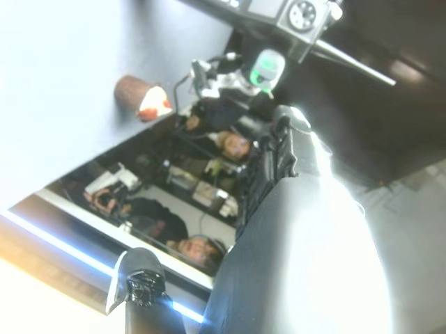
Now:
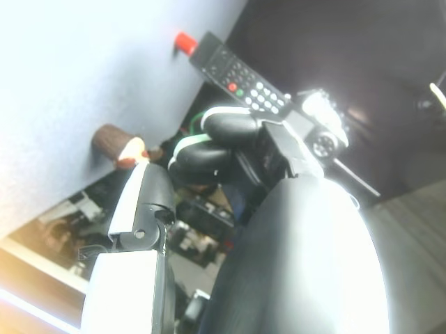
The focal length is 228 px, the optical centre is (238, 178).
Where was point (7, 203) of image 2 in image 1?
[40, 153]
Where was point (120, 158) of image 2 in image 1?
[141, 109]
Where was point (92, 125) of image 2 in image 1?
[112, 75]
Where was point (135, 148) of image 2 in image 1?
[156, 98]
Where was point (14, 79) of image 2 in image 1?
[18, 15]
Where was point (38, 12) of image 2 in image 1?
out of view
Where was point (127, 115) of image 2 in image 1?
[148, 66]
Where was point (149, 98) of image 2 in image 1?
[170, 47]
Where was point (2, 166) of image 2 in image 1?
[27, 114]
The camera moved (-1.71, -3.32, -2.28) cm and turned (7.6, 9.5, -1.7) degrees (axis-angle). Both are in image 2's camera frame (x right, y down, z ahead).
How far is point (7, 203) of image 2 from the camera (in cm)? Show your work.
In image 1: (40, 153)
Lens distortion: too large to triangulate
Depth ≈ 26.1 cm
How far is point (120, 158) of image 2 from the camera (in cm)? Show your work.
In image 1: (141, 109)
Lens distortion: small
With the camera's turn undone = (141, 109) rotated by (-7.6, -9.5, 1.7) degrees = (99, 133)
Parallax in y = 133 − 158 = -25 px
Pixels from centre = 133 − 178 = -45 px
Depth = (focal length × move down − pixels from centre × move ahead) ÷ parallax = (228 × (-3.32) − (-45) × (-2.28)) ÷ (-25) = (-756.96 − 102.6) ÷ (-25) = -859.56 ÷ (-25) = 34.4 cm
